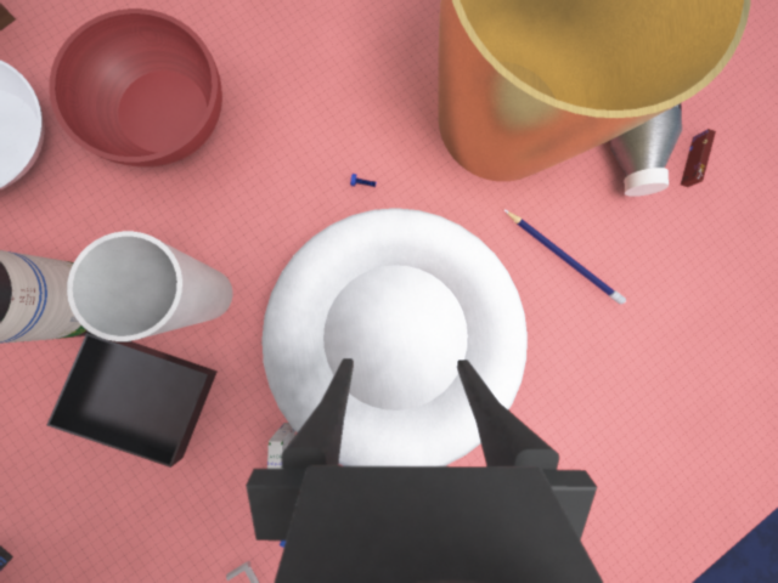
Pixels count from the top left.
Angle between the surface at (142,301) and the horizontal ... 83 deg
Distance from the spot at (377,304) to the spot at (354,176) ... 5 inches
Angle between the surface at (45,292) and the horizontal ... 90 deg
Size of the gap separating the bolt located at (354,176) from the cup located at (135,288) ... 5 inches
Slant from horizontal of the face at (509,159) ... 79 deg
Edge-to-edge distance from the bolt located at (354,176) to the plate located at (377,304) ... 1 inch
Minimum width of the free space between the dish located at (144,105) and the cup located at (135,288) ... 3 inches
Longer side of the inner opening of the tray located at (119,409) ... 4 inches
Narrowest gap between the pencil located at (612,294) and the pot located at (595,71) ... 1 inch
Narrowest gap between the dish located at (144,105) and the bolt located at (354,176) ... 5 inches
